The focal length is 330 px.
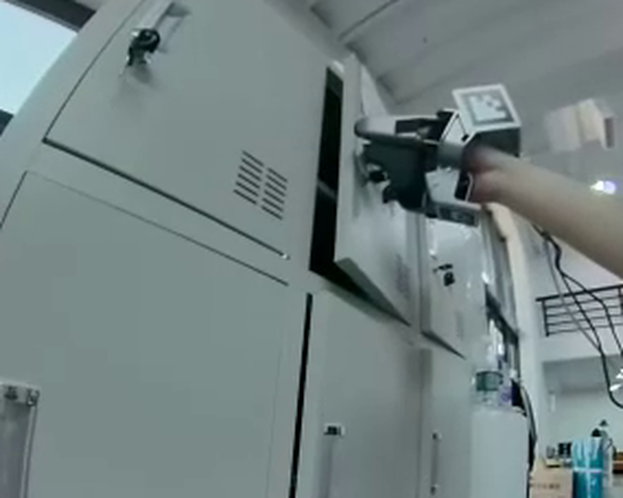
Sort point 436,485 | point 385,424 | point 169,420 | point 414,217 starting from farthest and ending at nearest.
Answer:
point 414,217 > point 436,485 > point 385,424 > point 169,420

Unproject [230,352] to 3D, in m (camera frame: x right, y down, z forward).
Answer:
(-0.073, 0.090, 0.278)

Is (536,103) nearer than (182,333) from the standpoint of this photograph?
No

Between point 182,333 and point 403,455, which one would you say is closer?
point 182,333

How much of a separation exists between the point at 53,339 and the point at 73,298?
3.2 centimetres

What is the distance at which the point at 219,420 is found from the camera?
245 millimetres

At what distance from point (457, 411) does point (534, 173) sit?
498 millimetres

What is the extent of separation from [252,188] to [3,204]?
234mm

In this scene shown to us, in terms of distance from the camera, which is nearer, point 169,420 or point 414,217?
point 169,420

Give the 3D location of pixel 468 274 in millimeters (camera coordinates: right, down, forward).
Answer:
(446, 56, 904)

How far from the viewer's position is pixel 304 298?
1.219 ft

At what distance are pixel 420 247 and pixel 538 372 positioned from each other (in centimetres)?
584.6

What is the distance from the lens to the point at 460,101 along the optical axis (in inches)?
14.89

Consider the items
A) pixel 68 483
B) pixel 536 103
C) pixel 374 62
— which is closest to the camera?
pixel 68 483

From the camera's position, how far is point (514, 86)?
1424 mm

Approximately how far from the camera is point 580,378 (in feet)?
15.768

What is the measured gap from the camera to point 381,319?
47.4 cm

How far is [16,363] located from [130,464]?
0.106m

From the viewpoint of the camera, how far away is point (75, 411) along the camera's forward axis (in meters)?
0.173

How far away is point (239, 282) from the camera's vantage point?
1.025 ft

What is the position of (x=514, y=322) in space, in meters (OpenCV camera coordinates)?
(3.476, 1.079, 5.080)

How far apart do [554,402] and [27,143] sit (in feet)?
23.253

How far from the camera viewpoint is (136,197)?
26.5 centimetres
